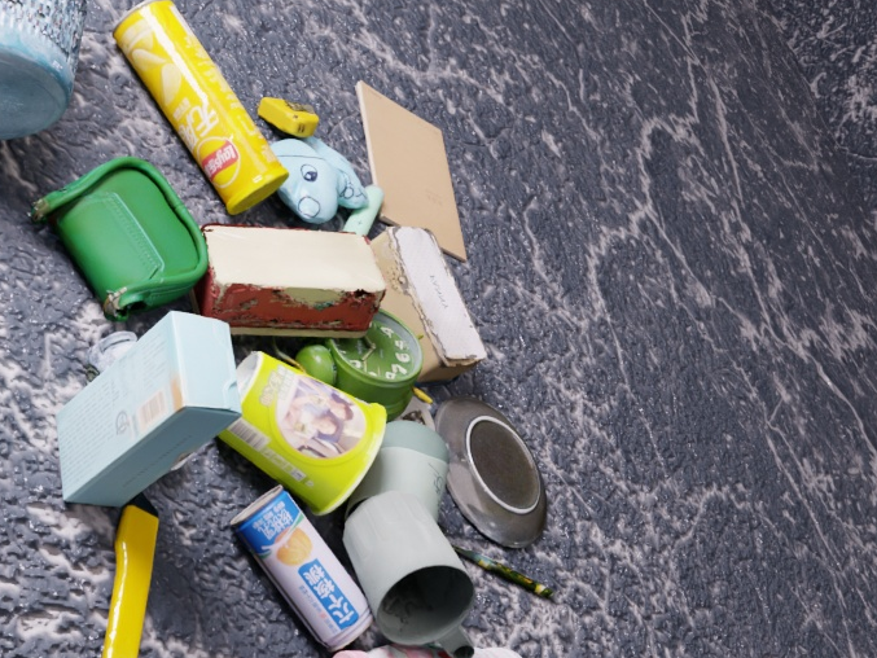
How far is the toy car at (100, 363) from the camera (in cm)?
95.3
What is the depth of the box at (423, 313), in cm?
127.8
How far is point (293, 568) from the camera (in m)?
0.952
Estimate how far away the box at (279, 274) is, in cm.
107.4
